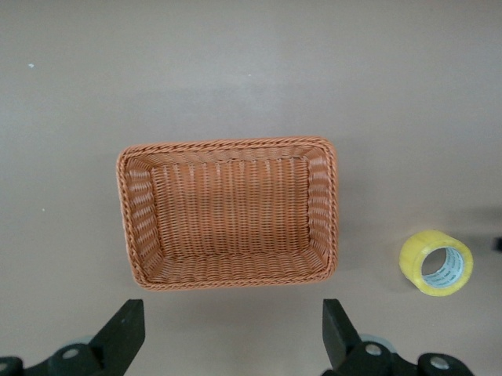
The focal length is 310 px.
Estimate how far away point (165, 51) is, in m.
0.492
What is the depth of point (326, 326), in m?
0.144
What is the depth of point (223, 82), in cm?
50.4
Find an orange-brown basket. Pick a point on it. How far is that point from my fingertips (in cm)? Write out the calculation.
Where the fingertips would meet: at (234, 306), depth ≈ 16.4 cm
Orange-brown basket: at (228, 144), depth ≈ 46.8 cm
Forward = object depth − fingertip depth = 46.8 − 16.4 = 30.4 cm
Right of the fingertips ≈ -2.8 cm
Down from the fingertips ≈ -13.4 cm
Total distance = √(forward² + right² + down²) = √(30.4² + (-2.8)² + (-13.4)²) = 33.3 cm
